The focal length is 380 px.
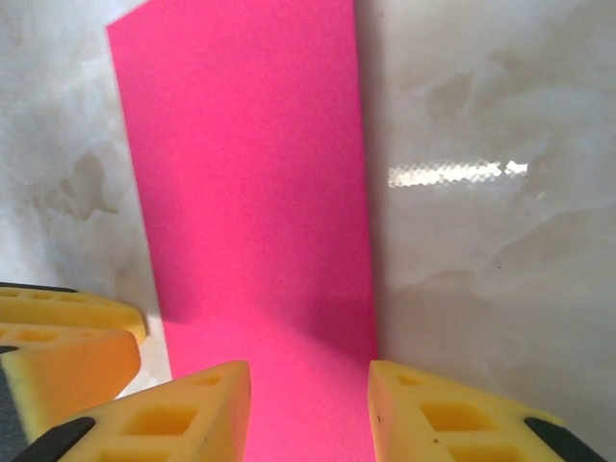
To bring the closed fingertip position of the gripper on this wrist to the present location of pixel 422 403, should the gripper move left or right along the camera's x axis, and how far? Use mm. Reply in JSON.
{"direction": "right", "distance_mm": 20}

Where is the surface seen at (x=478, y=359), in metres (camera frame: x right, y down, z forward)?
(0.038, 0.028, 0.084)

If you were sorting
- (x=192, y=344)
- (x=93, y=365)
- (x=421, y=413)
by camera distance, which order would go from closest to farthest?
(x=421, y=413), (x=93, y=365), (x=192, y=344)

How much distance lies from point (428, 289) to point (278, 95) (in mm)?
61

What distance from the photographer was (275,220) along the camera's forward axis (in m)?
0.106

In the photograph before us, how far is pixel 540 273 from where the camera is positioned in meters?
0.074

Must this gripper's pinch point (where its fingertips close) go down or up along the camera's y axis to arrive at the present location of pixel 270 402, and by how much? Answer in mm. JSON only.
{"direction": "down", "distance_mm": 19}

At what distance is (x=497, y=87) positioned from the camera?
7.2cm

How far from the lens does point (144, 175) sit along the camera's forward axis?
13.6 cm

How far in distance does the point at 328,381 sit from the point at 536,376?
52 millimetres

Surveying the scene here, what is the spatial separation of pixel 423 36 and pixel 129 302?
0.146 m

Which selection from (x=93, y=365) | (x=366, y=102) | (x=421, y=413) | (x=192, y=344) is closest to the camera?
(x=421, y=413)

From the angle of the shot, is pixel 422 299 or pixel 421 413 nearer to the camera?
pixel 421 413

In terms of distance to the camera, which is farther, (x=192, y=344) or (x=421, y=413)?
(x=192, y=344)

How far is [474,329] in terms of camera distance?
0.272 feet

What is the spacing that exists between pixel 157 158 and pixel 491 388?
4.74 inches

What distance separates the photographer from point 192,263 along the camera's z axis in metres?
0.130

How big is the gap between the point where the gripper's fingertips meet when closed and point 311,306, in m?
0.019

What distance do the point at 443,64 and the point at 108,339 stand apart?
0.412ft

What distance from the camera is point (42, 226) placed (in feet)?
0.629

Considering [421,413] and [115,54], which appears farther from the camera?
[115,54]

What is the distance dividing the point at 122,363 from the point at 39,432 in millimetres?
31

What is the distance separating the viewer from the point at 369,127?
0.087 meters

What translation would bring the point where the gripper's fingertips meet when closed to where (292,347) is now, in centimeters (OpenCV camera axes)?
(-0.5, -0.2, 1.9)

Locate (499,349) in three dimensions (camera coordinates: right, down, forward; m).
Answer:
(0.041, 0.025, 0.081)

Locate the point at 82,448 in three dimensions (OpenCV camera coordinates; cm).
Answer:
(-3.4, 3.2, 5.6)

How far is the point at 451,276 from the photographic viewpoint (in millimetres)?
83
